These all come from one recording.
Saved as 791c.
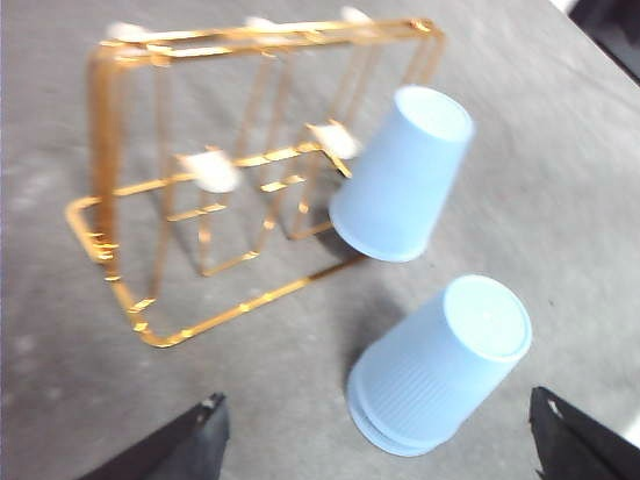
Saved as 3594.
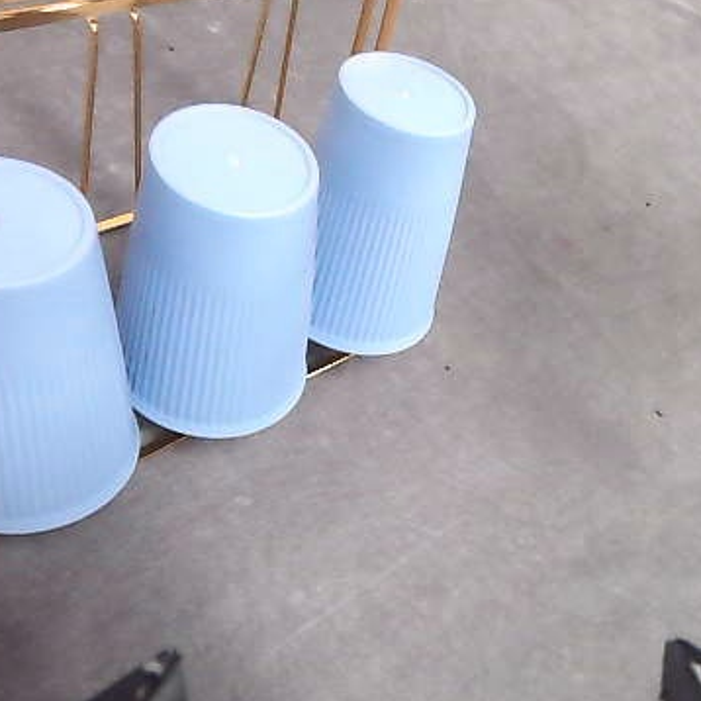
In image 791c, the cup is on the right.
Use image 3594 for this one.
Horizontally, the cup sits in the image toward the left.
